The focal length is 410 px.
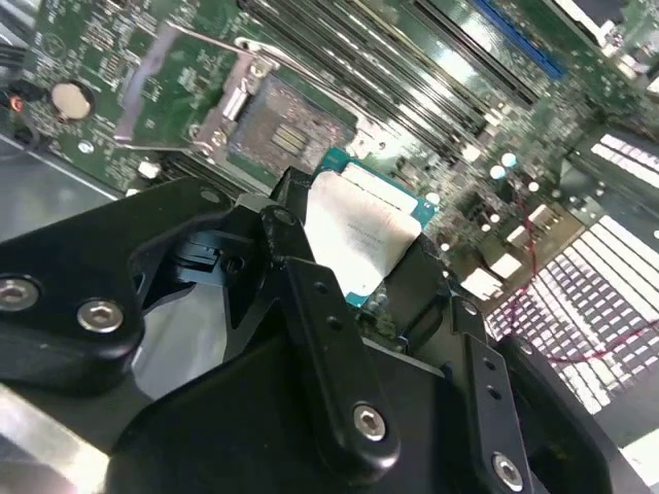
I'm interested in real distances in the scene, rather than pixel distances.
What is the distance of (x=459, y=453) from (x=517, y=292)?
0.202 m

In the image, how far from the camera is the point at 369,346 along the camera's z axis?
0.091 m

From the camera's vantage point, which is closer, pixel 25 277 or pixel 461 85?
pixel 25 277

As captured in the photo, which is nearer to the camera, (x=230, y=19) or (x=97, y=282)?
(x=97, y=282)

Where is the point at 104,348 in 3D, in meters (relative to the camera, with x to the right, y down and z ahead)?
(-0.033, 0.015, 0.059)

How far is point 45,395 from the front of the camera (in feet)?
0.187

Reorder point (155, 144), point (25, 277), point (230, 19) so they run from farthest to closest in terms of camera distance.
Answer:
point (155, 144) > point (230, 19) > point (25, 277)

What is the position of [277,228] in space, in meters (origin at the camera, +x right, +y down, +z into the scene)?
(-0.013, -0.004, 0.107)

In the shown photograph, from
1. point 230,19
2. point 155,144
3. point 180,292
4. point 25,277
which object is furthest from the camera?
point 155,144

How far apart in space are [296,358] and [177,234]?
3.9 centimetres

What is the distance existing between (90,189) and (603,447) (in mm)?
274

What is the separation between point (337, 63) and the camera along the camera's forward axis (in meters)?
0.221

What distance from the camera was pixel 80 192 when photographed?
243 mm

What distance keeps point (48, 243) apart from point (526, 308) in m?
0.241

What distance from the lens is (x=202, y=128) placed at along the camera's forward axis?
23.4 cm

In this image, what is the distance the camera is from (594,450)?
8.8cm

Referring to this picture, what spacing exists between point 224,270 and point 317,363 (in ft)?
0.156

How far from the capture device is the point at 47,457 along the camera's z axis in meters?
0.055

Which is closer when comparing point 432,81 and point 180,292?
point 180,292

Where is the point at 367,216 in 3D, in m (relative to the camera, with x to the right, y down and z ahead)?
(0.014, -0.010, 0.146)

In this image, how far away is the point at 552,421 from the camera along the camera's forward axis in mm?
98

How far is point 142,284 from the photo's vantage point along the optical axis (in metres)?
0.090

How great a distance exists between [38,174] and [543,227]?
0.996 feet
